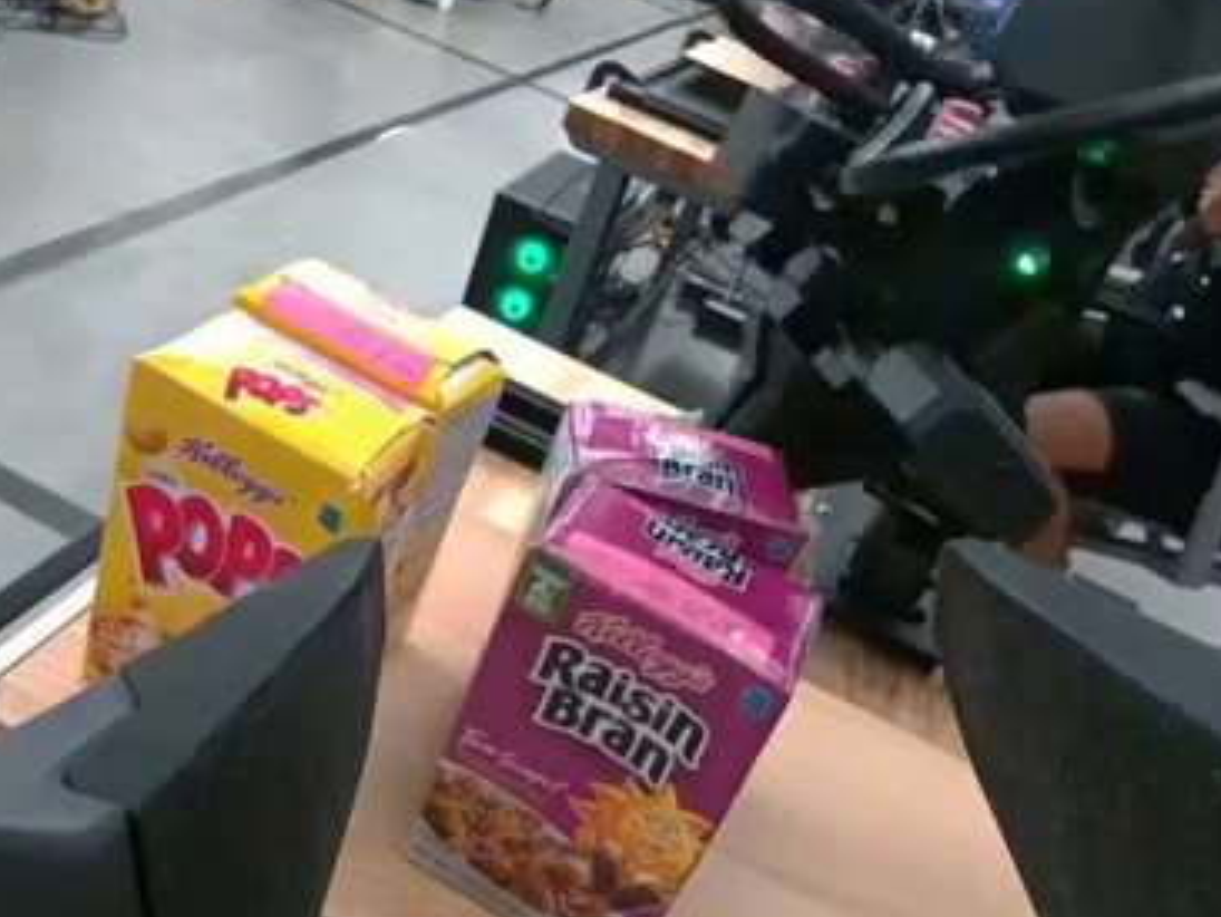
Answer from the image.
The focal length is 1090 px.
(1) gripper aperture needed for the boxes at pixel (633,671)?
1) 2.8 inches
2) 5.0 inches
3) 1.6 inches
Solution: 1) 2.8 inches
